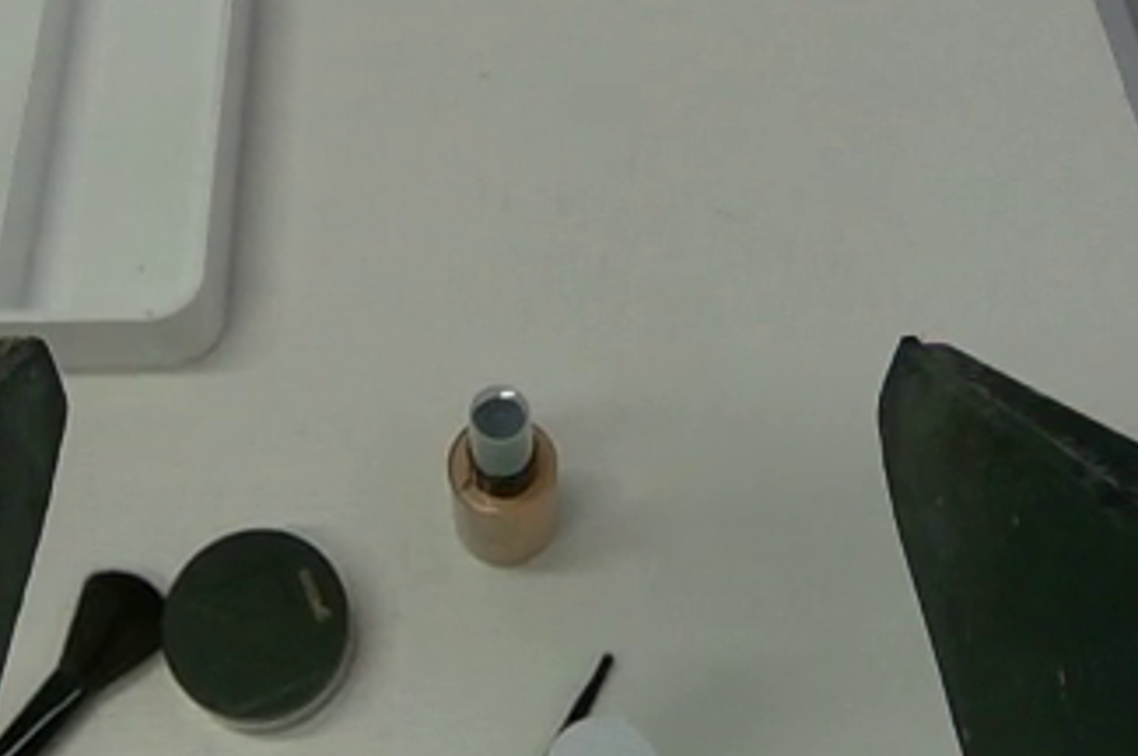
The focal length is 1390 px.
(1) I'd like to know the width of the round black compact.
Solution: Around 6.1 cm across.
(2) i need the depth for the round black compact
Solution: About 45.2 cm.
(3) Along the viewing direction, how far away is the tan bottle?
Solution: Around 42.2 cm.
